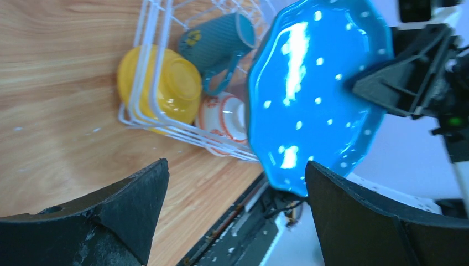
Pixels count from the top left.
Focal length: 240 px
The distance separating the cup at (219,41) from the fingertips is 24.1 centimeters.
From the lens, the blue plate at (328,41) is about 22.6 centimeters away.
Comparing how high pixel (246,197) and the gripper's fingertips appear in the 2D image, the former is lower.
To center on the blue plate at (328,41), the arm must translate right.
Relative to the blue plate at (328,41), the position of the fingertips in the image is lower.
